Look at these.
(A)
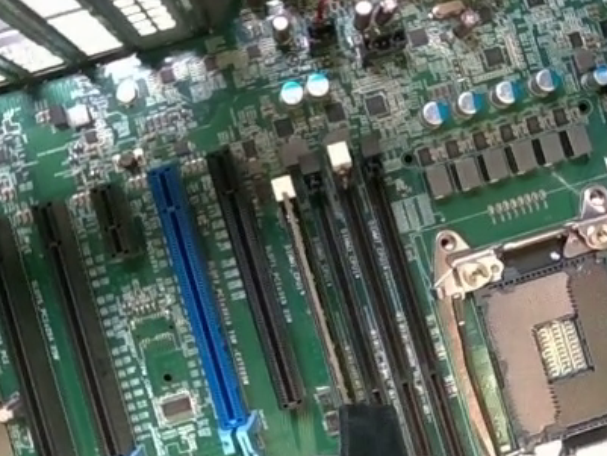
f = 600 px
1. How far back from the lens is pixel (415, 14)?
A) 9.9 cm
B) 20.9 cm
B)
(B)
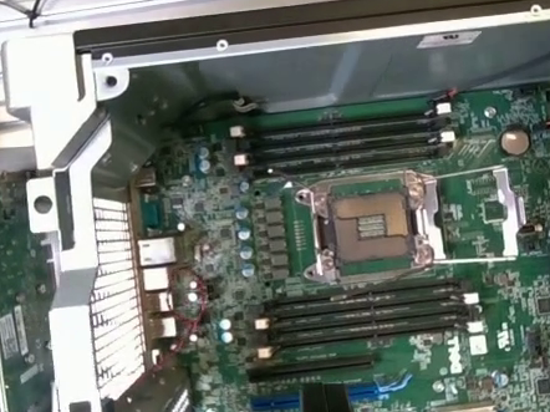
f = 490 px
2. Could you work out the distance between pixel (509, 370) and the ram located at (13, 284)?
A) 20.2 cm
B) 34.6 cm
B)
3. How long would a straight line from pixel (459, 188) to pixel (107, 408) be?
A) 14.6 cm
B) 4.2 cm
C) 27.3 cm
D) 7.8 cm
C)
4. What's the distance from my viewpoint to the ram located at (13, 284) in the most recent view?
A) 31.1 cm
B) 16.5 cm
A)
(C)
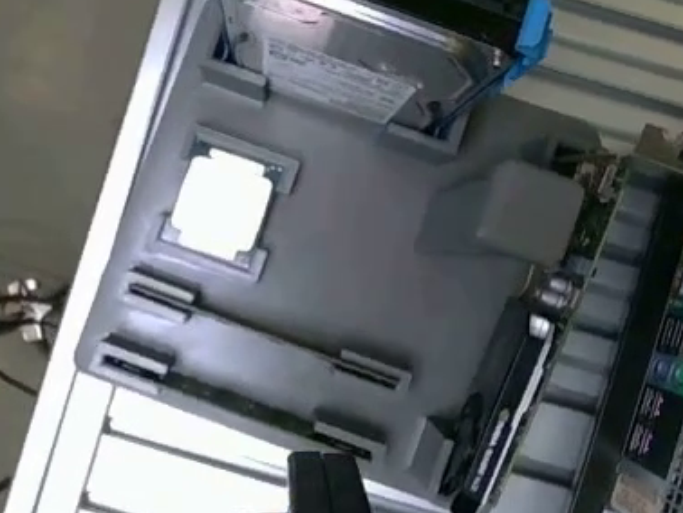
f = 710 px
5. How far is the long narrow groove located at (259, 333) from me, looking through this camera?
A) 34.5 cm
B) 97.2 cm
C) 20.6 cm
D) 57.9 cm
A)
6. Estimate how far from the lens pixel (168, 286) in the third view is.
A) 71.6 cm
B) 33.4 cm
B)
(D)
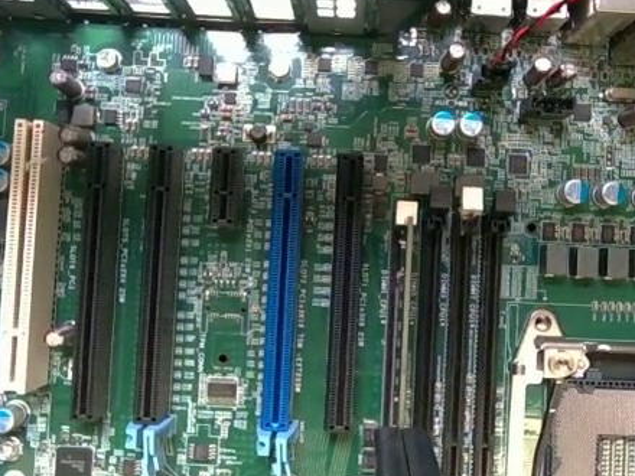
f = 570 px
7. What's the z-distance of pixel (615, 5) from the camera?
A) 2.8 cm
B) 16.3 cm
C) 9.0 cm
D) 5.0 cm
B)
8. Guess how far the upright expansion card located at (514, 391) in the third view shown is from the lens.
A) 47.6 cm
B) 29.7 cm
B)
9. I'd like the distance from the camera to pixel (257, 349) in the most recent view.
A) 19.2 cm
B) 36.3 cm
A)
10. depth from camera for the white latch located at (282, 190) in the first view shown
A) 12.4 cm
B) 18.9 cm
B)
